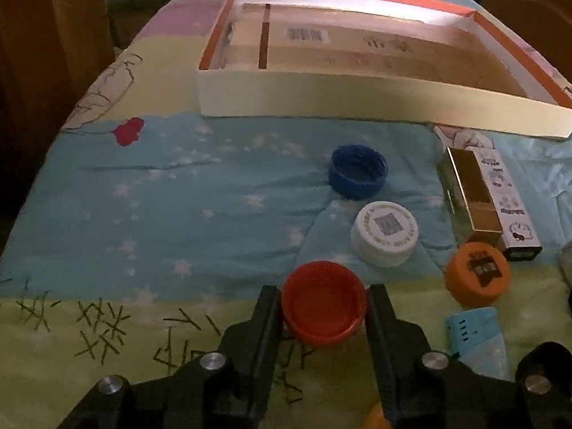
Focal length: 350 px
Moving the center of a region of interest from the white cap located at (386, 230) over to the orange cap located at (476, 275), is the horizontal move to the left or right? Right.
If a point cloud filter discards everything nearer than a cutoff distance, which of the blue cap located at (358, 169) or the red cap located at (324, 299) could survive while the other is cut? The blue cap.
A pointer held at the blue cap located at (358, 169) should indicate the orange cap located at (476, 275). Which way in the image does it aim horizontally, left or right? Right.
